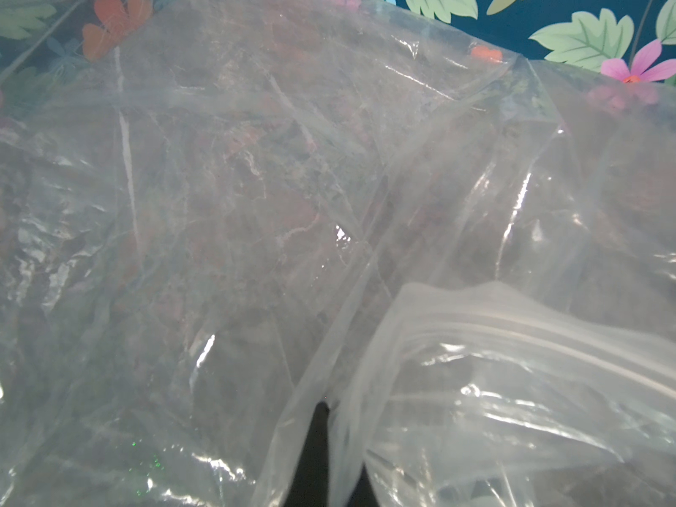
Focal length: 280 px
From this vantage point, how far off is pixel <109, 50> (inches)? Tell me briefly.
The z-distance from the camera to pixel <109, 50> is 9.8 inches.
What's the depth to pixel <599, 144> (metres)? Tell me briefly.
Relative to the camera, pixel <599, 144> sits at a depth of 0.248 metres.
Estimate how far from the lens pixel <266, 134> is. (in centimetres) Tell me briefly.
The z-distance from the camera to pixel <266, 134> is 21.9 centimetres.
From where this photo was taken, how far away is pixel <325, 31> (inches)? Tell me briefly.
Measured from the camera, pixel <325, 31> is 11.1 inches away.
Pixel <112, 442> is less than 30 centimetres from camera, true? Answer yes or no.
Yes.
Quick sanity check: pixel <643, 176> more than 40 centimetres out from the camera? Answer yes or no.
No.
